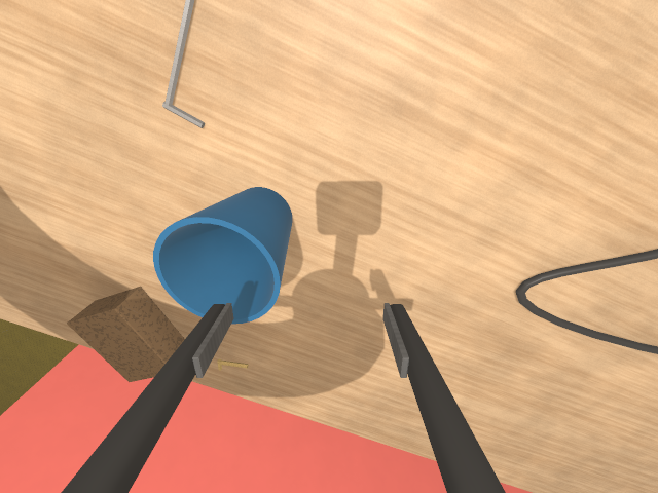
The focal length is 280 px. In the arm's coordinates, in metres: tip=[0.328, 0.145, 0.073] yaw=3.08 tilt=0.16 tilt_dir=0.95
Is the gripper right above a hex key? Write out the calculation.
Hex key: at (177, 66)
Spot straight below the gripper: (325, 231)
Error right in the image ≈ -0.087 m
Error up in the image ≈ 0.105 m
Image right, in the arm's axes = (cos(yaw), sin(yaw)) = (cos(3.08), sin(3.08)) = (-0.998, 0.062)
Image up, in the arm's axes = (-sin(yaw), cos(yaw)) = (-0.062, -0.998)
Move = error right × image right + error up × image up = -0.087 × (-0.998, 0.062) + 0.105 × (-0.062, -0.998) = (0.080, -0.110) m
New position = tip + move = (0.328, 0.145) + (0.080, -0.110) = (0.408, 0.035) m
Distance to move = √(0.080² + (-0.110)²) = 0.136 m
Lined up (within 0.02 m)? 0.136 ≥ 0.02, so no
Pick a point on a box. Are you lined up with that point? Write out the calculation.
Box: at (129, 333)
Spot straight below the gripper: (325, 231)
Error right in the image ≈ -0.167 m
Error up in the image ≈ -0.090 m
Image right, in the arm's axes = (cos(yaw), sin(yaw)) = (cos(3.08), sin(3.08)) = (-0.998, 0.062)
Image up, in the arm's axes = (-sin(yaw), cos(yaw)) = (-0.062, -0.998)
Move = error right × image right + error up × image up = -0.167 × (-0.998, 0.062) + (-0.090) × (-0.062, -0.998) = (0.172, 0.079) m
New position = tip + move = (0.328, 0.145) + (0.172, 0.079) = (0.500, 0.224) m
Distance to move = √(0.172² + 0.079²) = 0.189 m
Lined up (within 0.02 m)? 0.189 ≥ 0.02, so no
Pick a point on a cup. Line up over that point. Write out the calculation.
Cup: at (226, 256)
Spot straight below the gripper: (325, 231)
Error right in the image ≈ -0.065 m
Error up in the image ≈ -0.006 m
Image right, in the arm's axes = (cos(yaw), sin(yaw)) = (cos(3.08), sin(3.08)) = (-0.998, 0.062)
Image up, in the arm's axes = (-sin(yaw), cos(yaw)) = (-0.062, -0.998)
Move = error right × image right + error up × image up = -0.065 × (-0.998, 0.062) + (-0.006) × (-0.062, -0.998) = (0.065, 0.002) m
New position = tip + move = (0.328, 0.145) + (0.065, 0.002) = (0.393, 0.147) m
Distance to move = √(0.065² + 0.002²) = 0.065 m
Lined up before the move (within 0.02 m)? 0.065 ≥ 0.02, so no
